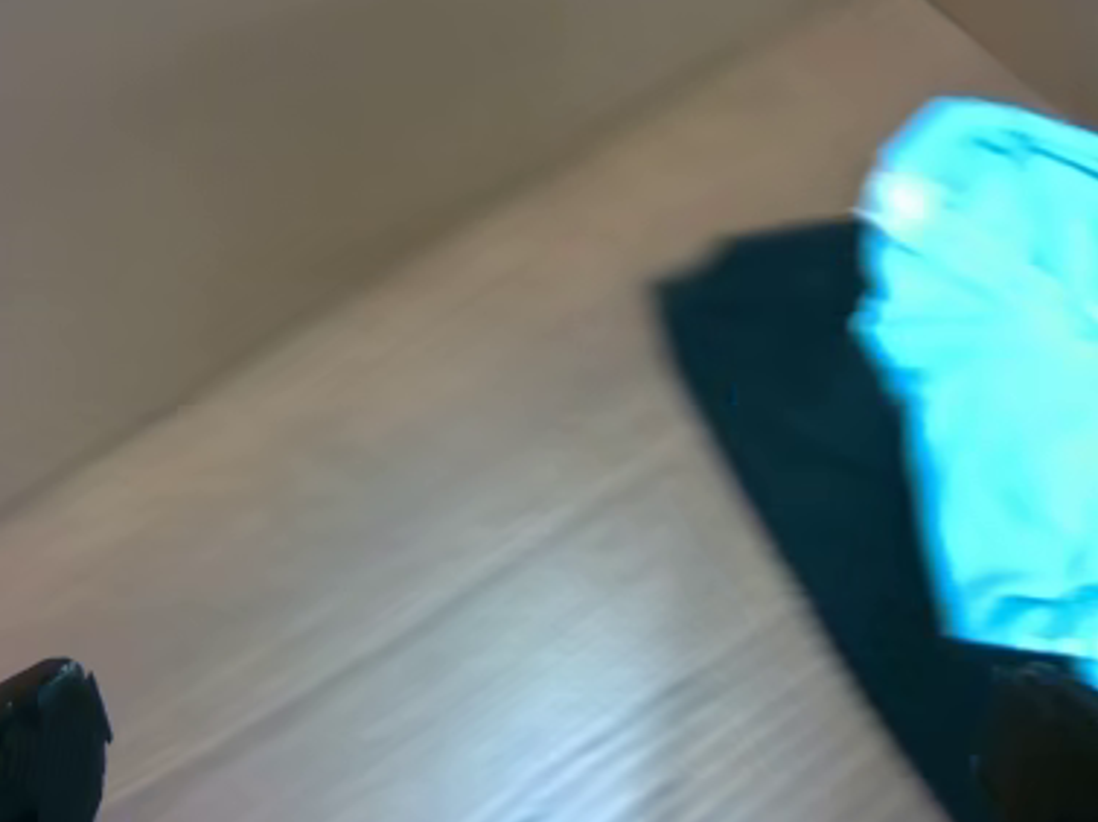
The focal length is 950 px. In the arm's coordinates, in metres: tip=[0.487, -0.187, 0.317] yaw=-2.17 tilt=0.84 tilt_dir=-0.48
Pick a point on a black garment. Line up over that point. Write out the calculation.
Black garment: at (773, 365)
Spot straight below the gripper: (644, 760)
Error right in the picture ≈ 0.066 m
Error up in the picture ≈ 0.172 m
Picture right, in the arm's axes = (cos(yaw), sin(yaw)) = (cos(-2.17), sin(-2.17)) = (-0.564, -0.826)
Picture up, in the arm's axes = (-sin(yaw), cos(yaw)) = (0.826, -0.564)
Move = error right * picture right + error up * picture up = 0.066 * (-0.564, -0.826) + 0.172 * (0.826, -0.564) = (0.105, -0.152) m
Target = tip + move = (0.487, -0.187) + (0.105, -0.152) = (0.592, -0.339) m
Length of the move = sqrt(0.105^2 + (-0.152)^2) = 0.185 m
Lined up to begin with (within 0.02 m)? 0.185 >= 0.02, so no
